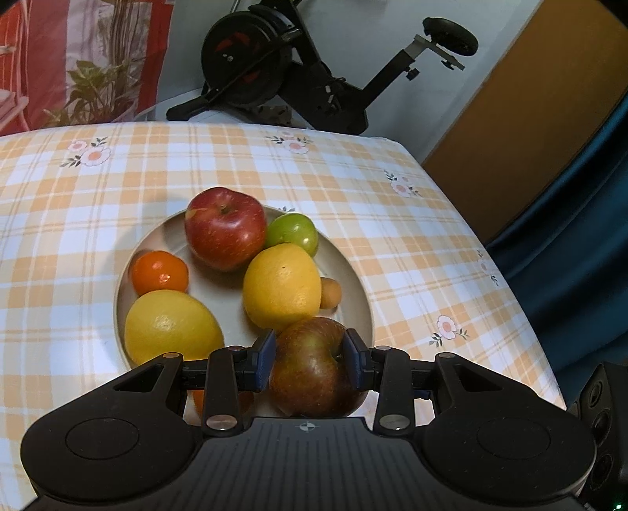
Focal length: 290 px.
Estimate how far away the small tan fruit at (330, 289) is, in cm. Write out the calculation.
True span ≈ 2.5 cm
Edges: (330, 309), (331, 278)
Apparent span = √((331 − 330)² + (309 − 278)²) = 31 px
Depth = focal length × true span ÷ apparent span = 290 × 2.5 ÷ 31 = 23.4 cm
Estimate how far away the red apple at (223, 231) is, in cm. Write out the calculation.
True span ≈ 5.9 cm
Edges: (212, 268), (236, 191)
Apparent span = √((236 − 212)² + (268 − 191)²) = 81 px
Depth = focal length × true span ÷ apparent span = 290 × 5.9 ÷ 81 = 21.1 cm
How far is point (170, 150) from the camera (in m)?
0.30
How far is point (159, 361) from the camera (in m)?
0.09
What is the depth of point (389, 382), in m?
0.08
